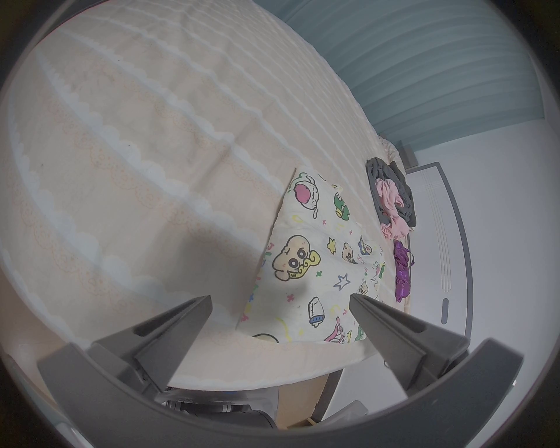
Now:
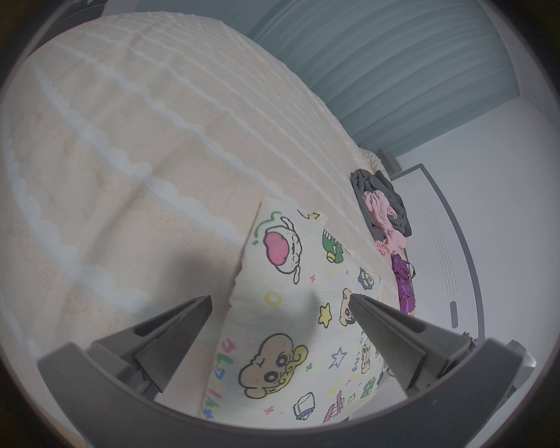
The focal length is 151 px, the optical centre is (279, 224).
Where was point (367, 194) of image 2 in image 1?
[379, 181]
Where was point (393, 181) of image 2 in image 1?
[408, 174]
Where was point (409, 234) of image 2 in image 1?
[414, 224]
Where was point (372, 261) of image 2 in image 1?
[376, 238]
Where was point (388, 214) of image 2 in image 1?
[396, 202]
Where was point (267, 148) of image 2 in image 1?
[302, 132]
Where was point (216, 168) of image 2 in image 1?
[271, 143]
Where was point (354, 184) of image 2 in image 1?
[368, 171]
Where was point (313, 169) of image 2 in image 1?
[335, 152]
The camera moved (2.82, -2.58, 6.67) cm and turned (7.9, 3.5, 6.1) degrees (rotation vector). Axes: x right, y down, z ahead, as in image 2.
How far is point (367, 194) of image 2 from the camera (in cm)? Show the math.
In image 1: (379, 181)
Lens distortion: too large to triangulate
Depth ≈ 44.3 cm
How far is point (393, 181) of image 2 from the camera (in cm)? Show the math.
In image 1: (408, 174)
Lens distortion: too large to triangulate
Depth ≈ 120.7 cm
